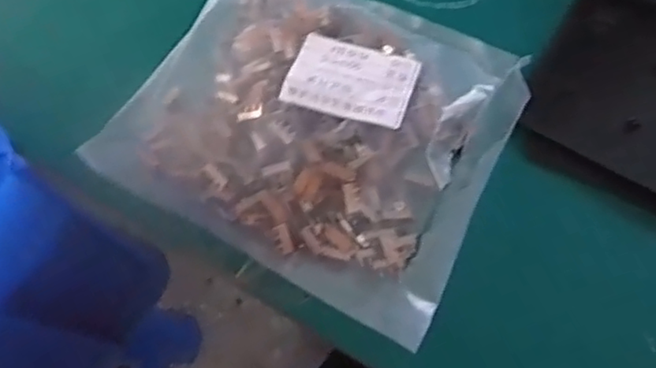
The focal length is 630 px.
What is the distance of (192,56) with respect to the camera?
37.9 centimetres

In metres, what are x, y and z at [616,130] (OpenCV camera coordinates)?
(0.165, -0.030, 0.345)

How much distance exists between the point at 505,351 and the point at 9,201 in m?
0.296

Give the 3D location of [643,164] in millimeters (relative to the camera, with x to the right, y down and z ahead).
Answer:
(176, -11, 339)

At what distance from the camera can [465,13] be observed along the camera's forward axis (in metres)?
0.395

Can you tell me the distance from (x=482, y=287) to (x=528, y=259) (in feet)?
0.096

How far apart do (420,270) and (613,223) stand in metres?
0.111

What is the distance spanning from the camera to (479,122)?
0.357 meters

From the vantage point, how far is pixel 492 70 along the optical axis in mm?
362

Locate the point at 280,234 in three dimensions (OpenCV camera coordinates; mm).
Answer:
(-24, 25, 341)

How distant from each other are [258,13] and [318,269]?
0.553 ft

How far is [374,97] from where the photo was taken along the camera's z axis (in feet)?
1.124

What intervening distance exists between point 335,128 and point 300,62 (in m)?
0.043

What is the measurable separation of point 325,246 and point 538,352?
12.4 cm

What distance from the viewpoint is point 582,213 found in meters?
0.345

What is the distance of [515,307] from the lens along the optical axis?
0.338 m

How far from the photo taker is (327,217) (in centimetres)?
34.9

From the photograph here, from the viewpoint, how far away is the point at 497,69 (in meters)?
0.362
